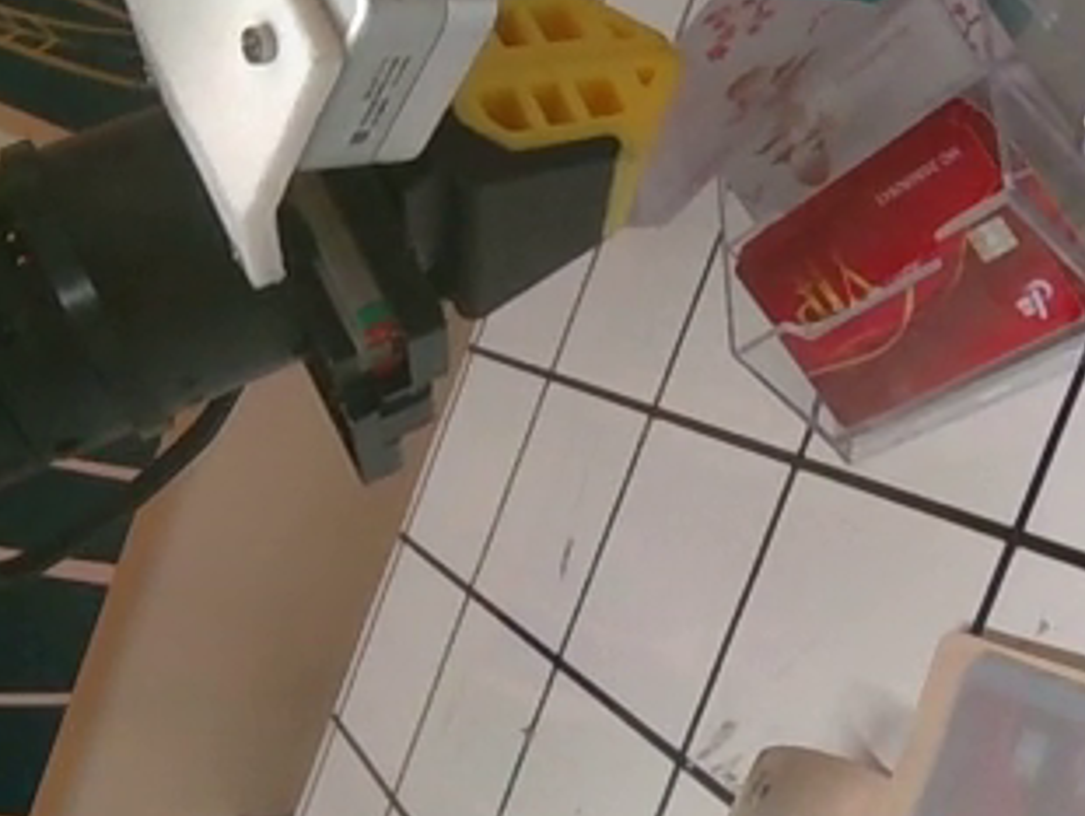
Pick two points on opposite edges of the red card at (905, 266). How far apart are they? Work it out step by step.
True size ≈ 5.9 cm
Edge pixels: (850, 173), (971, 375)
Size in the image = √((971 − 850)² + (375 − 173)²) = 235 px
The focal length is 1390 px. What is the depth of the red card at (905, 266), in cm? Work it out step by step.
Distance from the camera = focal length × true size / size in the image = 1390 × 5.9 / 235 = 34.9 cm
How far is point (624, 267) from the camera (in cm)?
56.2
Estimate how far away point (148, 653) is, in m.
0.738
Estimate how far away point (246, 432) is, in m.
0.724
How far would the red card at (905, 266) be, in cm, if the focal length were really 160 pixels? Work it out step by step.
Distance from the camera = focal length × true size / size in the image = 160 × 5.9 / 235 = 4.0 cm
